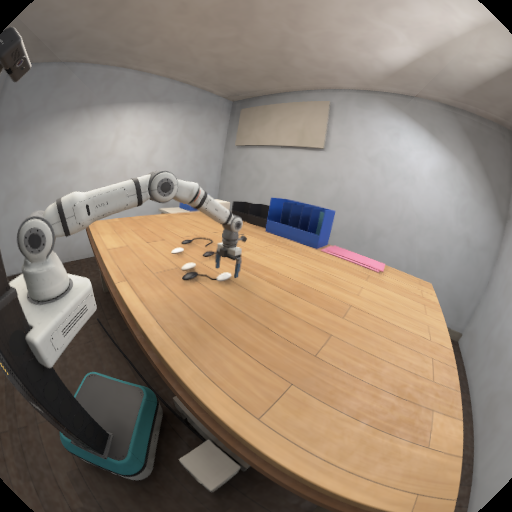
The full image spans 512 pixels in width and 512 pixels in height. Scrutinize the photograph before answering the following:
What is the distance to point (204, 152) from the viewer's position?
3300 millimetres

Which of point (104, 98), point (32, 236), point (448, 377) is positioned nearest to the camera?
point (32, 236)

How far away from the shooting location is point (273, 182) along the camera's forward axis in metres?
3.07

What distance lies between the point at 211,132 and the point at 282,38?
2298 mm

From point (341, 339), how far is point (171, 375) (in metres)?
0.56

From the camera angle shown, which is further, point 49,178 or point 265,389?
point 49,178

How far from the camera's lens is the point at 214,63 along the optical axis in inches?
71.27

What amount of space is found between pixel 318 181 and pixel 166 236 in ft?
6.99

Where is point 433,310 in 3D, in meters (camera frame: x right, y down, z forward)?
(1.085, 0.333, 0.883)

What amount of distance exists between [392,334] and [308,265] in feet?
2.33

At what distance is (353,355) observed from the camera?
56.5cm

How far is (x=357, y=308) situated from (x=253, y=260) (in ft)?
2.15

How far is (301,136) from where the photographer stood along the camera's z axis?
2.54 metres

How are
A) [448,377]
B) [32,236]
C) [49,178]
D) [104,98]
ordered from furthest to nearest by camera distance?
[104,98], [49,178], [448,377], [32,236]

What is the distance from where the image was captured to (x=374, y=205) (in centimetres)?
218.9

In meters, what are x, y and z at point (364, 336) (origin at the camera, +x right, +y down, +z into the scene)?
(0.414, 0.307, 0.662)

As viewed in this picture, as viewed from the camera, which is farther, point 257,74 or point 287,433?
point 257,74

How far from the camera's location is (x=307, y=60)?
5.042 feet

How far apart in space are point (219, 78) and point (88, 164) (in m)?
2.28

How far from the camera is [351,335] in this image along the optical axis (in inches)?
26.18

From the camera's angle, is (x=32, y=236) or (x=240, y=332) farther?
(x=240, y=332)

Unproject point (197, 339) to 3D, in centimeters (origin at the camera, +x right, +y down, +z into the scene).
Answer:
(-17.5, 25.0, 55.9)

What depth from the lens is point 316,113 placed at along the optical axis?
2.30 meters
